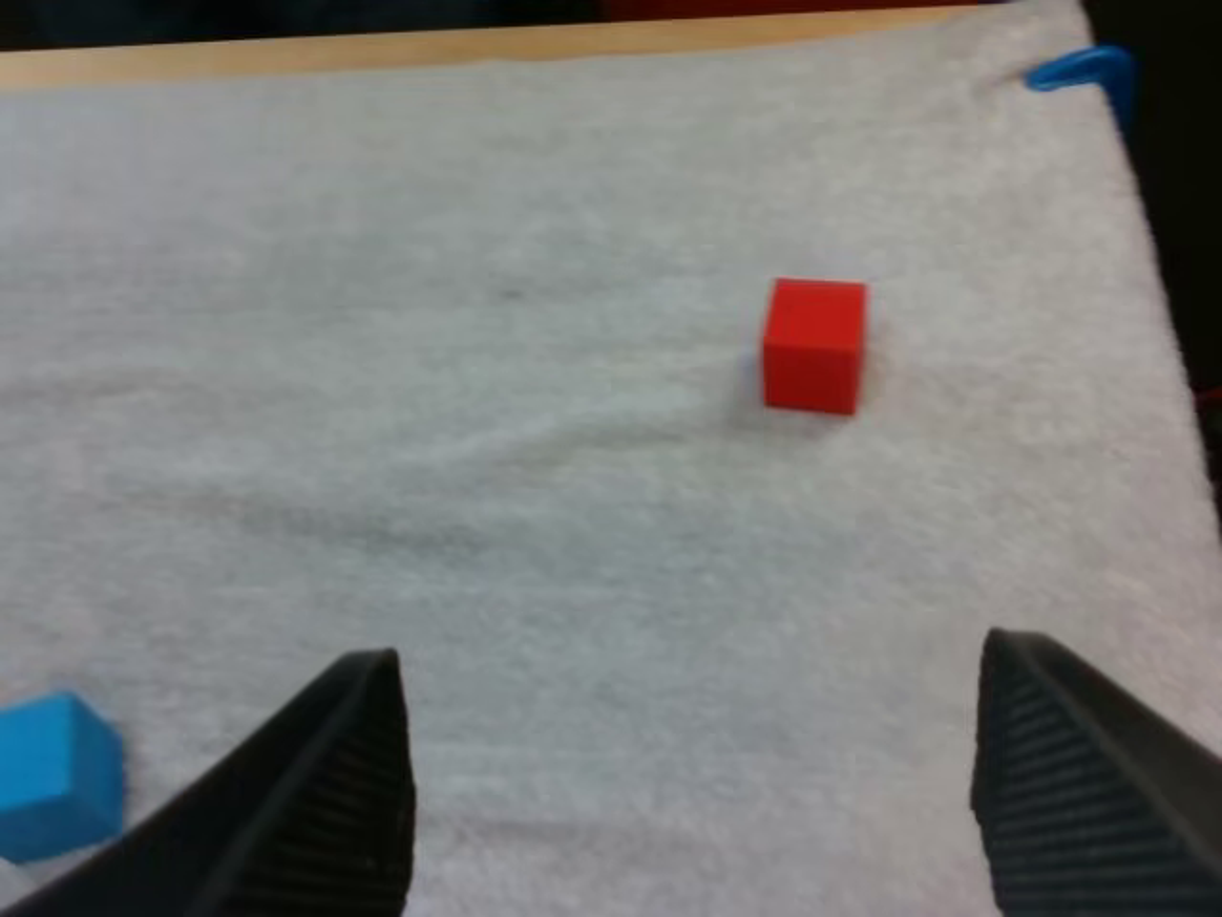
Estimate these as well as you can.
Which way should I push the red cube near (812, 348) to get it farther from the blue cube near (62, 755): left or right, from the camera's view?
Right
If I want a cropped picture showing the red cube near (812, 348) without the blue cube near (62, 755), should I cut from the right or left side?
Left
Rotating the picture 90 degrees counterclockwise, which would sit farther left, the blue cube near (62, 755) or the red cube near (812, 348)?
The red cube
